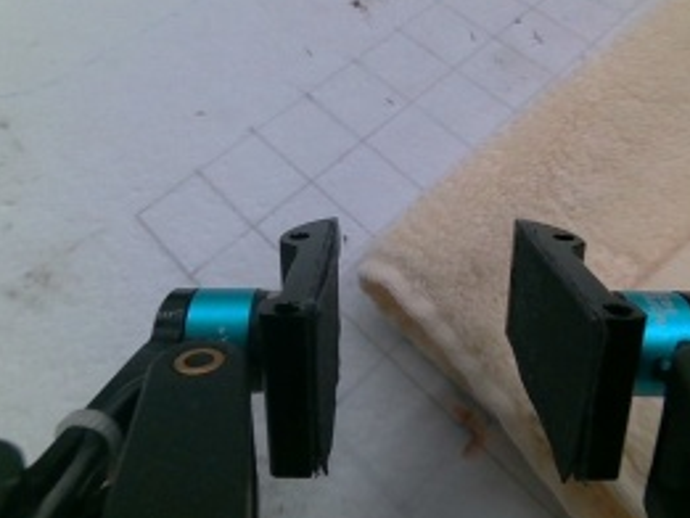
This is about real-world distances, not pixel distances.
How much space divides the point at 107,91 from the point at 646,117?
0.156 m

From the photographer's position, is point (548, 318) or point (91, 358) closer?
point (548, 318)

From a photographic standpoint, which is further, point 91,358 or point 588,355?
point 91,358

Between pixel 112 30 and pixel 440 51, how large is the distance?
0.339 ft

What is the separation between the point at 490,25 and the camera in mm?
179

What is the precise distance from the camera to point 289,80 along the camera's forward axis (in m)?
0.170

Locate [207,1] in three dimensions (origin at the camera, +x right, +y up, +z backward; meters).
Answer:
(-0.045, 0.084, -0.187)

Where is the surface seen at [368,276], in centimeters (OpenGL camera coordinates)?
(0.5, -0.4, -12.5)

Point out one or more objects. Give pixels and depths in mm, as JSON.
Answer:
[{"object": "gridded white mat", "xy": [77, 122], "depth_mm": 164}]

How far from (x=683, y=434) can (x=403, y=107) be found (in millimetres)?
121

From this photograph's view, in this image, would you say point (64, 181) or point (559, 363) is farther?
point (64, 181)

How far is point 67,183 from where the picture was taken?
154 mm

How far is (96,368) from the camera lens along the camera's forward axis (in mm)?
131

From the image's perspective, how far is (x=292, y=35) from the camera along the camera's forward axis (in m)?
0.179

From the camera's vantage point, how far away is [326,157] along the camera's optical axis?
0.156 m

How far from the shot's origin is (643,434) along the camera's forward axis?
0.097m

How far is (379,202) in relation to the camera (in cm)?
14.9
